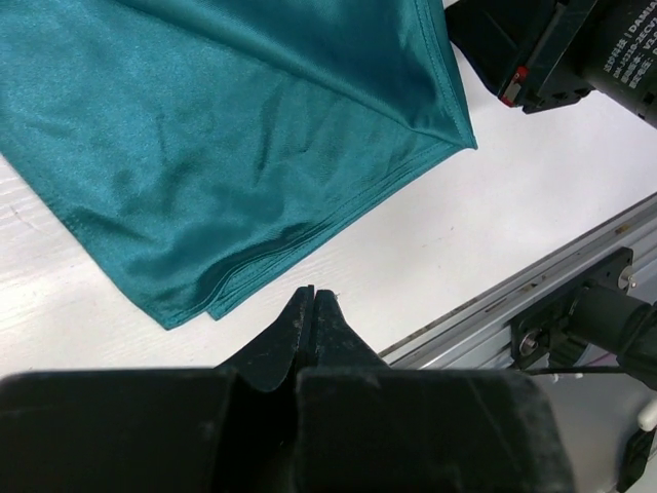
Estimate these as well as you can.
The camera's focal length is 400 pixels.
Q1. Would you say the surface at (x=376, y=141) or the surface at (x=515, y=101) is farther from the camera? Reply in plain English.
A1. The surface at (x=376, y=141) is deeper.

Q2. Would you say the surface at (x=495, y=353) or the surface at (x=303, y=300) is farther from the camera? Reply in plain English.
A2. The surface at (x=495, y=353) is deeper.

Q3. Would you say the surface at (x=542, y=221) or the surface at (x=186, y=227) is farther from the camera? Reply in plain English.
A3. The surface at (x=542, y=221) is deeper.

